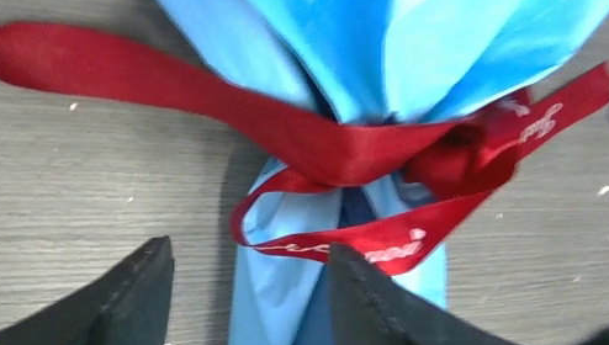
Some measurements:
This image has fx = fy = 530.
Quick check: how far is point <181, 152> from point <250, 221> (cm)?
about 4.4 cm
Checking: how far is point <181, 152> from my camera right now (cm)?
about 22.5 cm
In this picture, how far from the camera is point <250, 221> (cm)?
about 21.0 cm
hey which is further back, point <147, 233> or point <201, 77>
point <147, 233>
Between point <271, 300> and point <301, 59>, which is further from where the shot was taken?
point <271, 300>
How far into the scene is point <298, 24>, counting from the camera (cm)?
about 15.4 cm
